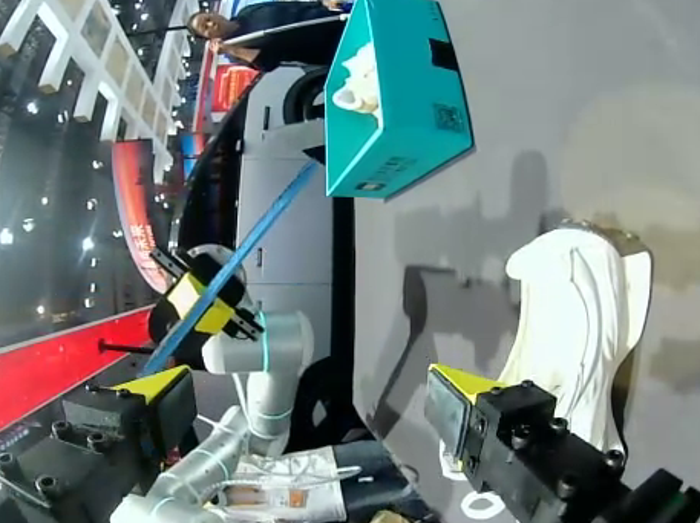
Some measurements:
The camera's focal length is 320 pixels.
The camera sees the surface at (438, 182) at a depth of 20.6 in.
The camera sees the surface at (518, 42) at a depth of 11.3 in.
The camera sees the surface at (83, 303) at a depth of 188.7 in.
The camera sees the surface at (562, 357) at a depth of 8.5 in.
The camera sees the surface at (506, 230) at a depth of 14.4 in.
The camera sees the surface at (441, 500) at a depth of 17.1 in.
